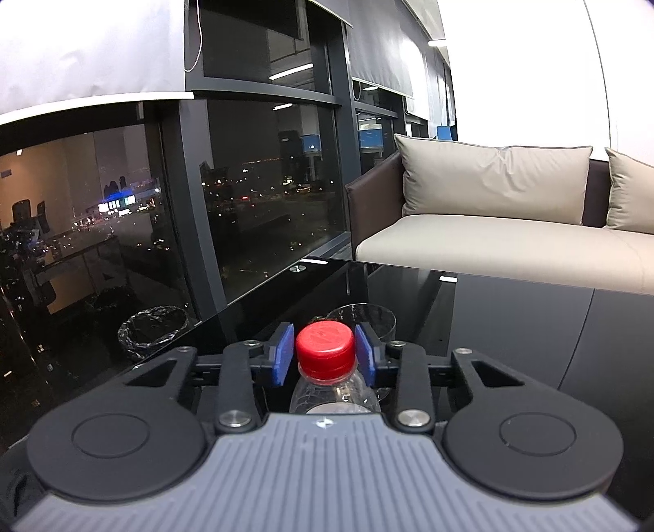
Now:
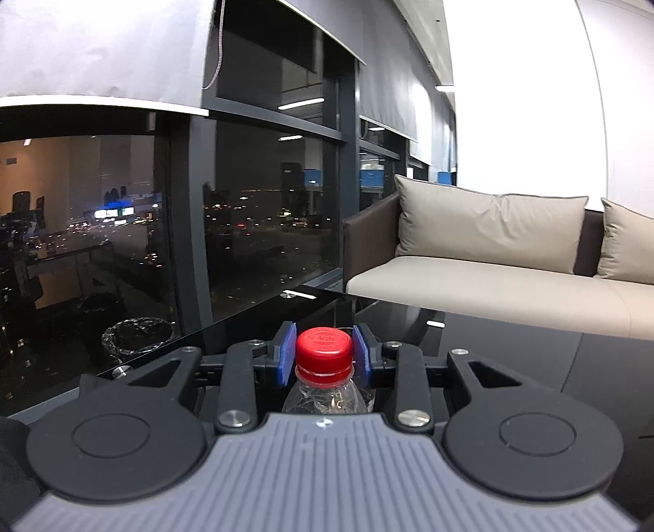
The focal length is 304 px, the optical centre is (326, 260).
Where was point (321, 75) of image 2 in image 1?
[308, 42]
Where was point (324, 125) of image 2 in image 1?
[317, 90]
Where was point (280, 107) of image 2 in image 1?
[270, 78]
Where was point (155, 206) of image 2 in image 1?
[157, 190]
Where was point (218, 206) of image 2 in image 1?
[219, 181]
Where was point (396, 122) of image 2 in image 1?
[390, 81]
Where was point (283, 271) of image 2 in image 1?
[292, 239]
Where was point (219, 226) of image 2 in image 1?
[223, 201]
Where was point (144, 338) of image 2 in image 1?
[161, 327]
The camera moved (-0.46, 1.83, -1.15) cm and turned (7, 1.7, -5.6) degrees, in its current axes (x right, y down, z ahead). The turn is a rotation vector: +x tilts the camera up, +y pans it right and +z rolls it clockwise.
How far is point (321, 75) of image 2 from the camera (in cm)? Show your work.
In image 1: (308, 42)
Lens distortion: too large to triangulate
Estimated depth ≈ 214.5 cm
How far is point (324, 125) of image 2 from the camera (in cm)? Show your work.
In image 1: (317, 90)
Lens distortion: too large to triangulate
Estimated depth ≈ 231.2 cm
